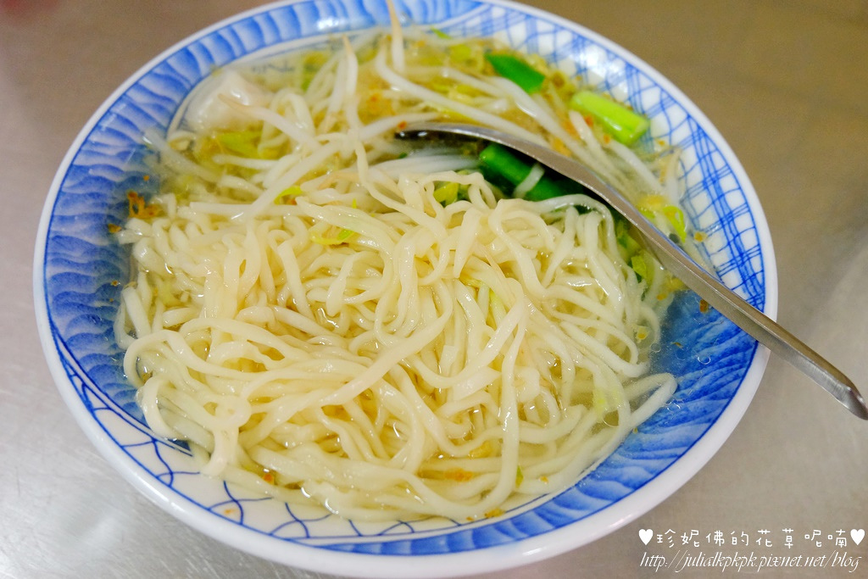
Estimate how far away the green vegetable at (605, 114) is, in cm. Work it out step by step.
Opposite edges: (576, 92), (642, 136)
Actual span ~ 2.7 cm
Apparent span = sqrt((642 - 576)**2 + (136 - 92)**2) = 79 px
Focal length ~ 800 px
Distance from the camera = focal length * actual span / apparent span = 800 * 2.7 / 79 = 27.3 cm
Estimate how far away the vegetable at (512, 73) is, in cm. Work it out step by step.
Opposite edges: (486, 52), (542, 86)
Actual span ~ 2.4 cm
Apparent span = sqrt((542 - 486)**2 + (86 - 52)**2) = 66 px
Distance from the camera = focal length * actual span / apparent span = 800 * 2.4 / 66 = 29.1 cm
